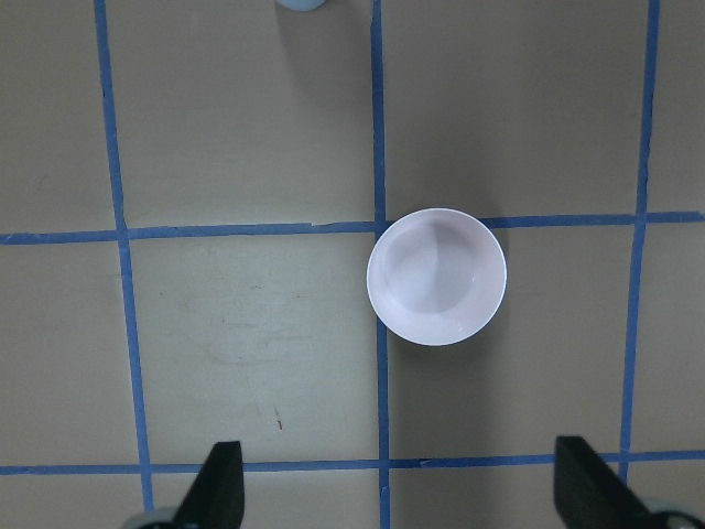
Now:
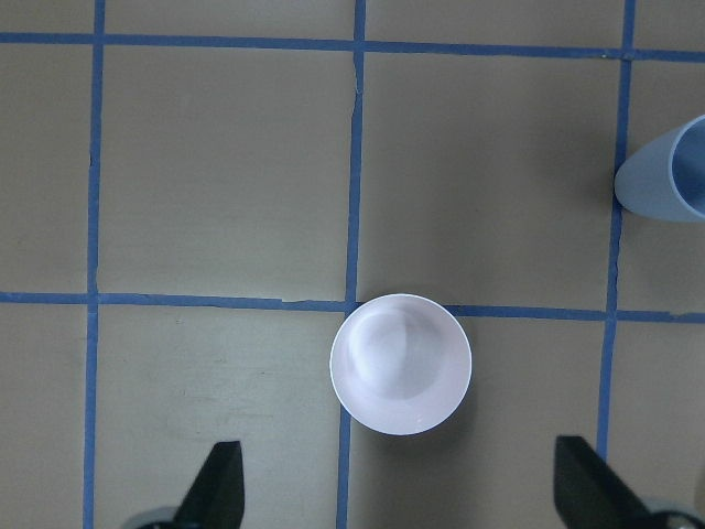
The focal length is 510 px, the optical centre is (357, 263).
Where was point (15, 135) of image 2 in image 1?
[21, 69]
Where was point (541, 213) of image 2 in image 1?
[570, 117]
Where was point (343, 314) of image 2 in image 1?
[373, 234]
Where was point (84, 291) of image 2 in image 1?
[112, 228]
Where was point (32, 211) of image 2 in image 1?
[49, 149]
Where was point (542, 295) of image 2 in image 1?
[572, 202]
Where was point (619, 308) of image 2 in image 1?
[649, 210]
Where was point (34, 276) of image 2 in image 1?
[61, 215]
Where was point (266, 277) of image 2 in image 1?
[294, 201]
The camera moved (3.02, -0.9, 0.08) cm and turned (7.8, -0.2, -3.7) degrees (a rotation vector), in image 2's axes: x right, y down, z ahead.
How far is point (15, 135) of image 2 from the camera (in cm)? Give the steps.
Match in image 1: (21, 69)
Lens distortion: small
With the camera's turn undone = (21, 69) rotated by (-7.8, 0.2, 3.7) degrees = (48, 125)
Disparity in x = 48 - 15 = 33 px
Pixels from centre = 48 - 357 = -309 px
Depth = (focal length × move right - pixels from centre × move ahead) / disparity = (510 × 3.02 - (-309) × 0.08) / 33 = (1540.2 - (-24.72)) / 33 = 1564.92 / 33 = 47.4 cm
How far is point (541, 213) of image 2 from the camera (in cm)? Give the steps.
Match in image 1: (570, 117)
Lens distortion: small
With the camera's turn undone = (570, 117) rotated by (-7.8, 0.2, 3.7) degrees = (573, 203)
Disparity in x = 573 - 541 = 32 px
Pixels from centre = 573 - 357 = 216 px
Depth = (focal length × move right - pixels from centre × move ahead) / disparity = (510 × 3.02 - 216 × 0.08) / 32 = (1540.2 - 17.28) / 32 = 1522.92 / 32 = 47.6 cm
